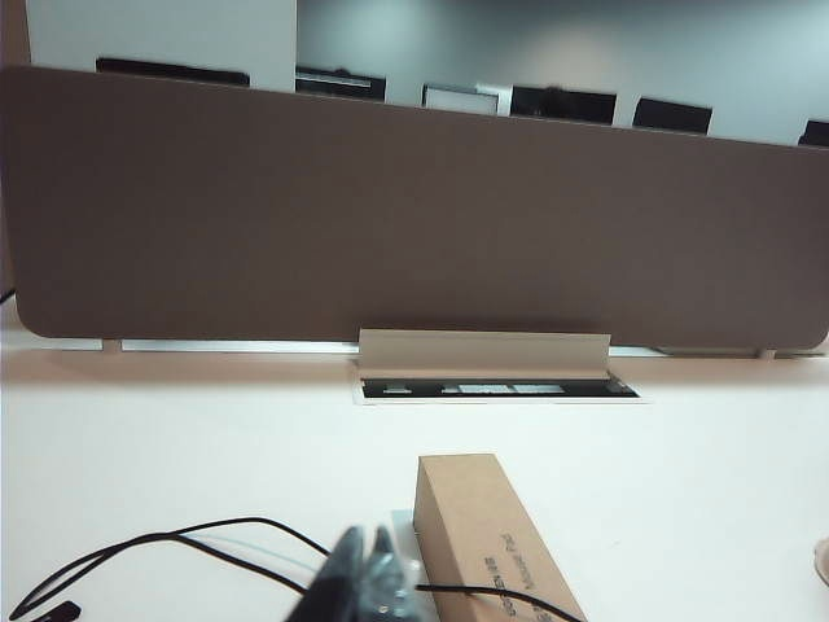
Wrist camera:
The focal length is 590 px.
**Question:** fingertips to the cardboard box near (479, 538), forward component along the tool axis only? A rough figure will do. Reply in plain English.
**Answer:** Still 8 inches.

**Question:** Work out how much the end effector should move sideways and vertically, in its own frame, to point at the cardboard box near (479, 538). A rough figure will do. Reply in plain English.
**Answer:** The gripper should go 2 inches to the right and 10 inches down.

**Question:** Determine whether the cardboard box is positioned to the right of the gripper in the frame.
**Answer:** yes

